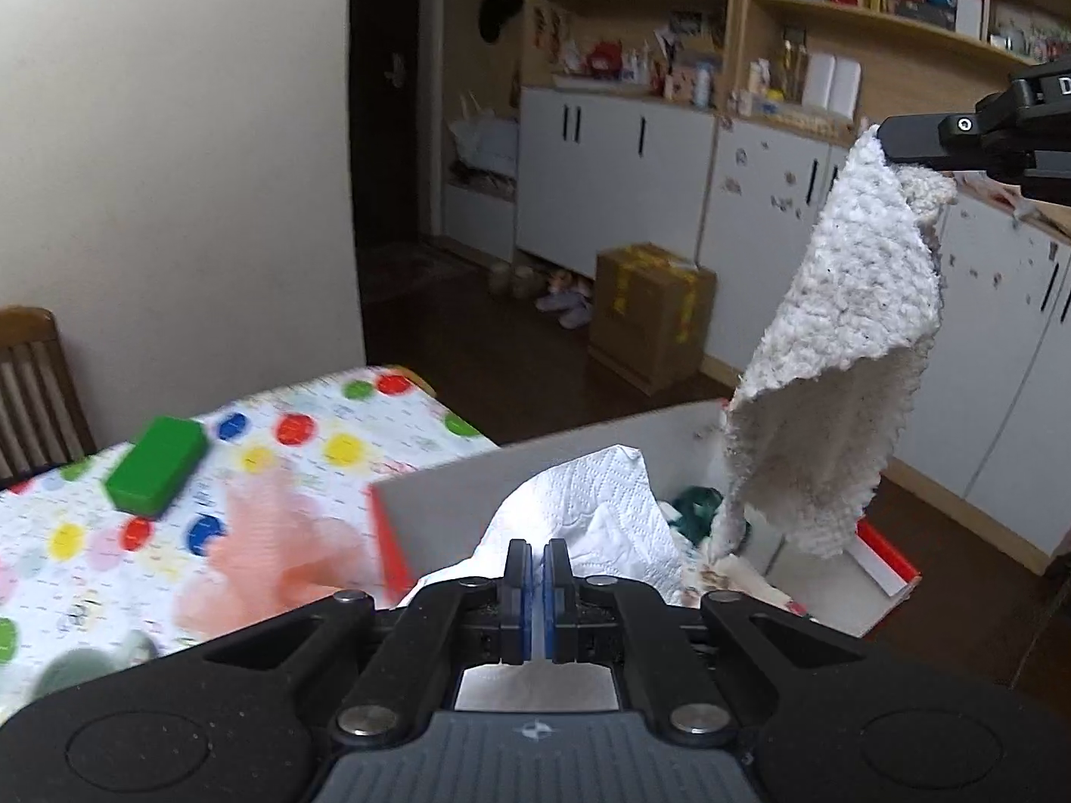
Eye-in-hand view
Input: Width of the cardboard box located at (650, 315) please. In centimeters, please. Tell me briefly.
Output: Somewhere near 41.8 cm.
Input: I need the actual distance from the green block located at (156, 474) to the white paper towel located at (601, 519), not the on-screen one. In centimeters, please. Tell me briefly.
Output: The distance is about 43.0 cm.
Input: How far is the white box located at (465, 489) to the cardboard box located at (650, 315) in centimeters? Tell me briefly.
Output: Just about 155.1 cm.
